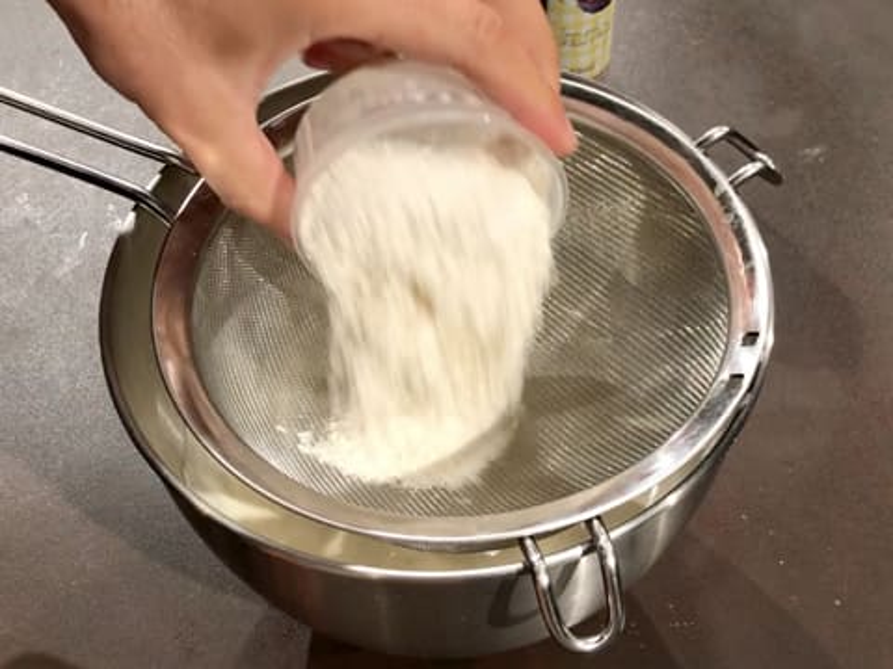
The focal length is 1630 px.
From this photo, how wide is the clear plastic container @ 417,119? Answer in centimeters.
8

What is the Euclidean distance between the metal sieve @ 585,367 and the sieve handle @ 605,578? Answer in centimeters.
15

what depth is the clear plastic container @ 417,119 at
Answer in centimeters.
47

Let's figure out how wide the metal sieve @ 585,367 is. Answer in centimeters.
21

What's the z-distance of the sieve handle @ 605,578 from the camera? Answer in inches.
18

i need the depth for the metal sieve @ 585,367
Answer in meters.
0.60

